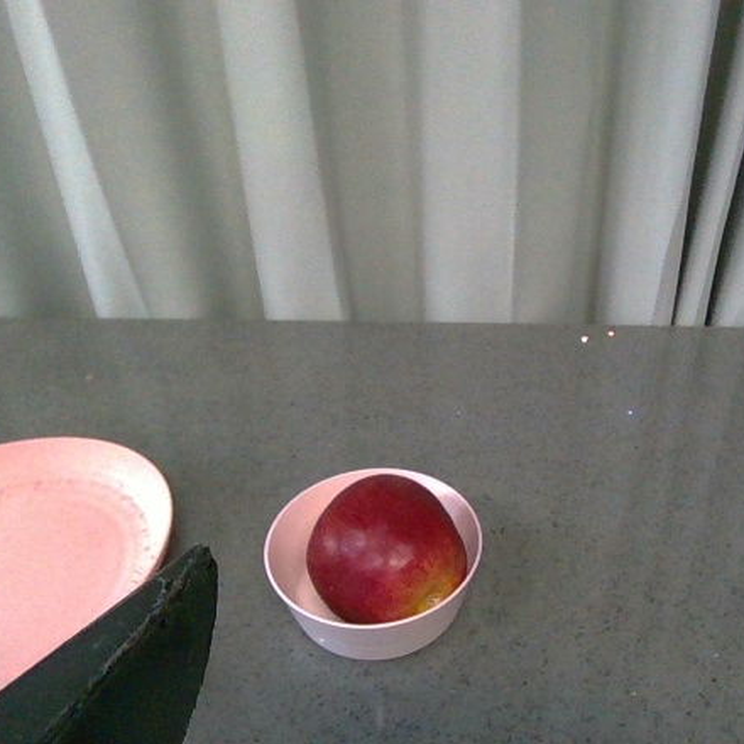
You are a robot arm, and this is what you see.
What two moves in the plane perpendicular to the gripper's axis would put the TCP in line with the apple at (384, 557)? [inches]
Left 1.5 inches; down 6.6 inches
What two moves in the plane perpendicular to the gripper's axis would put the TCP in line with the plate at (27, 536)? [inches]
Left 11.2 inches; down 8.8 inches
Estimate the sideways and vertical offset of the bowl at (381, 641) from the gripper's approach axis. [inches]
Left 1.6 inches; down 8.2 inches
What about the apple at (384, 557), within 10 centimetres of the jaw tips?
Nope
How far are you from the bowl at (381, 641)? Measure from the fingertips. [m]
~0.272 metres
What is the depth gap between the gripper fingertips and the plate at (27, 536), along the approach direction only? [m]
~0.267 metres
